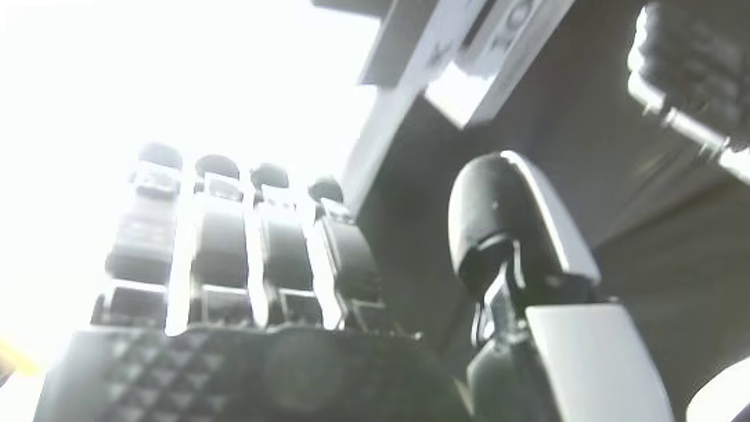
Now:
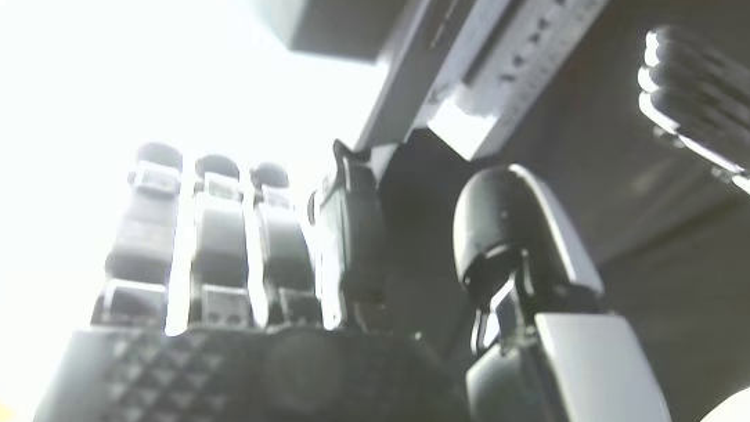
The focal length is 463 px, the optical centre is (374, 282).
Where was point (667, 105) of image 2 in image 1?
[655, 80]
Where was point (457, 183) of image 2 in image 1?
[456, 164]
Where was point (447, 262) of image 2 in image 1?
[445, 250]
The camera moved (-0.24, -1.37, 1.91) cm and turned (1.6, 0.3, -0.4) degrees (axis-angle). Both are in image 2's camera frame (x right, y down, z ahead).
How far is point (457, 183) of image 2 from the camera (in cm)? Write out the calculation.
Match in image 1: (456, 164)
Lens distortion: small
Corrected for the turn = (456, 164) rotated by (-1.6, -0.3, 0.4) degrees = (454, 178)
Disparity in y = 178 - 183 = -5 px, too small to triangulate
Depth ≈ 111.4 cm
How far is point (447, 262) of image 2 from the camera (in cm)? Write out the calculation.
Match in image 1: (445, 250)
Lens distortion: small
Corrected for the turn = (445, 250) rotated by (-1.6, -0.3, 0.4) degrees = (443, 263)
Disparity in x = 443 - 447 = -4 px, too small to triangulate
Depth ≈ 117.5 cm
